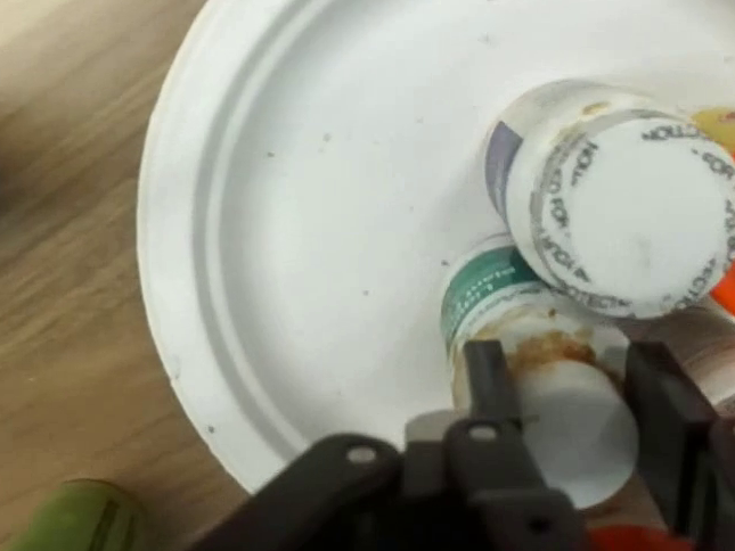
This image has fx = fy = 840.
**What depth does the camera see the point at (269, 155) at in cm? Number only.**
23.5

**How far back from the lens is the point at (391, 66) in cm? Number only.**
22.7

**How far does the camera sit from the point at (416, 195) in cm? Number only.**
24.1

**Which is closer: the point at (368, 491), the point at (21, 262)?**
point at (368, 491)

**what is distance of the point at (13, 392) to the camera
(in cm) Number only.**
26.2

**From the viewpoint of this shot, is the point at (369, 452) under 24 centimeters away? Return a boolean.**
True

**How far apart, point to point, are the point at (416, 195) and the point at (269, 155) in cm? Number only.**
4.3

